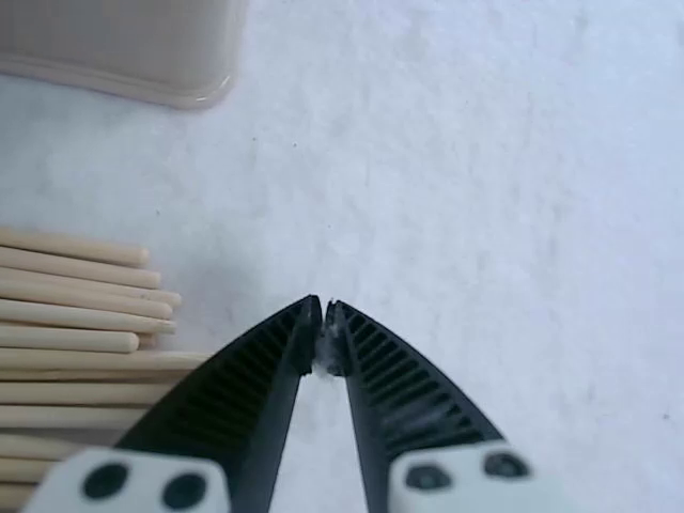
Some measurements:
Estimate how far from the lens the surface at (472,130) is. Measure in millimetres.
about 229 millimetres
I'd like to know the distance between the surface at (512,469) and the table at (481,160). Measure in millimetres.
about 171 millimetres
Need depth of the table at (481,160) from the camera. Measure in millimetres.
about 225 millimetres
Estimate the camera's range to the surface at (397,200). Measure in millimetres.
about 204 millimetres
